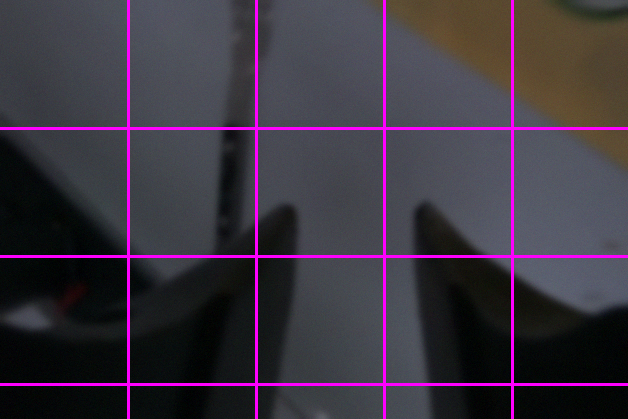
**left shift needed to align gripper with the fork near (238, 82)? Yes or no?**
Yes.

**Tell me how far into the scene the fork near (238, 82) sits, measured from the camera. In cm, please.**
28.4 centimeters.

